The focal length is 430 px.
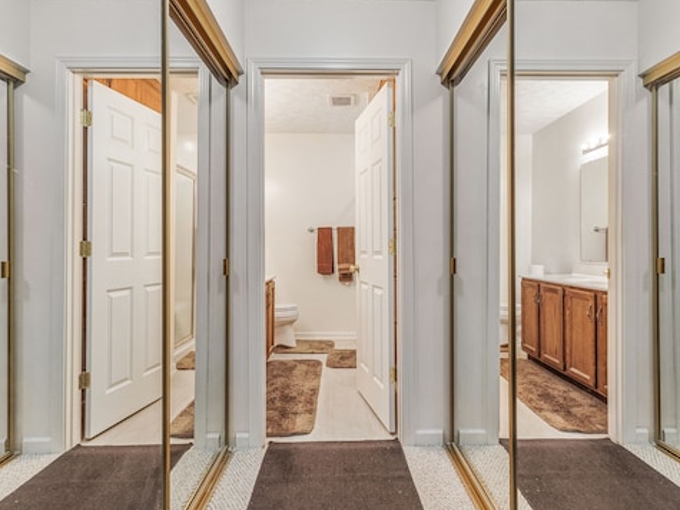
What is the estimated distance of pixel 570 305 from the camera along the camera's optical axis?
1.24 metres

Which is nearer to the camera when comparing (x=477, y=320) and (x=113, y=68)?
(x=113, y=68)

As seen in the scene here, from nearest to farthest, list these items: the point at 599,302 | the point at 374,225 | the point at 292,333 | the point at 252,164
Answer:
1. the point at 599,302
2. the point at 252,164
3. the point at 374,225
4. the point at 292,333

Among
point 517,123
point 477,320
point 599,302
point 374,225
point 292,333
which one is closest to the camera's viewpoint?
point 599,302

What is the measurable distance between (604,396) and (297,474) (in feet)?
4.66

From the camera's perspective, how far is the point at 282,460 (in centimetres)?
213

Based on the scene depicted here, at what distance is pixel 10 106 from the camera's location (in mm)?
778

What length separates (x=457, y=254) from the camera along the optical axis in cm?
211

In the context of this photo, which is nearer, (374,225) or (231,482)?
(231,482)

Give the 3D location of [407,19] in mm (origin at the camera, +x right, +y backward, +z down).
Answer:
(357, -2219, -1240)

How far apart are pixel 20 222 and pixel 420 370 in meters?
1.85

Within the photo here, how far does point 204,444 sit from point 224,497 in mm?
258

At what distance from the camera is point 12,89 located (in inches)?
31.0

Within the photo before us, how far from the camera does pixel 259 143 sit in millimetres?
2231

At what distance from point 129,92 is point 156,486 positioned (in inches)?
47.0

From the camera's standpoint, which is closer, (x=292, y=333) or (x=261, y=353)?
(x=261, y=353)

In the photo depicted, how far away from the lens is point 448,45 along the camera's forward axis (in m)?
1.98

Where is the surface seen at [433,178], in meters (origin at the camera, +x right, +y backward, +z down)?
(0.48, -2.19, -0.40)

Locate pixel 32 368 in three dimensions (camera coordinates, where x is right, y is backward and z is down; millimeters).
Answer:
(-612, -895, 226)

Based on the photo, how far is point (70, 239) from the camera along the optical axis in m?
1.02

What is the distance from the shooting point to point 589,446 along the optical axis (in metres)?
1.10

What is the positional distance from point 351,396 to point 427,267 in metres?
1.28

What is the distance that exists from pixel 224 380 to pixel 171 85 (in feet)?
4.57
